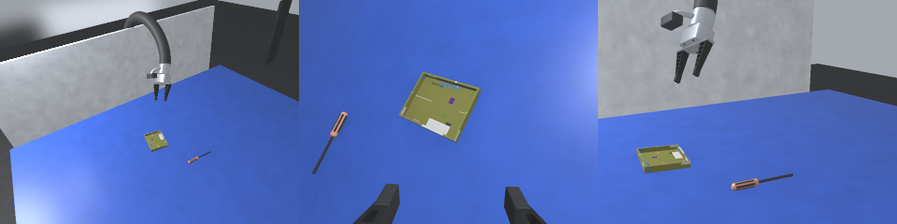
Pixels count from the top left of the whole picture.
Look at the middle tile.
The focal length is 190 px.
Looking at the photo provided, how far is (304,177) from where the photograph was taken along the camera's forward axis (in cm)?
35.5

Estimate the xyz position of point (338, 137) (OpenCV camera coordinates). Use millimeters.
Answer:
(-214, 49, 362)

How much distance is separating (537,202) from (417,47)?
32.8 cm

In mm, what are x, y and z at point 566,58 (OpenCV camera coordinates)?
(165, -75, 260)

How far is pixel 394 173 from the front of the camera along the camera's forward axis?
0.290m

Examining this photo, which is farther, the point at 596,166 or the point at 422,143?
the point at 422,143

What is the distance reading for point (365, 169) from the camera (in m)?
0.312

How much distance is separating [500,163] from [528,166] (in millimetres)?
33

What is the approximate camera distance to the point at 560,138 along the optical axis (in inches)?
8.96

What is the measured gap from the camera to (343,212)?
0.297 metres

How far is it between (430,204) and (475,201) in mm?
63

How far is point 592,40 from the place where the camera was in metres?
0.257

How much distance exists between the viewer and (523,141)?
0.241 meters

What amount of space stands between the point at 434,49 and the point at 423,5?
13.8 centimetres

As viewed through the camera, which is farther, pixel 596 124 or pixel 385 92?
pixel 385 92

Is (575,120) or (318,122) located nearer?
(575,120)

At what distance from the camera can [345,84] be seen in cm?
41.3
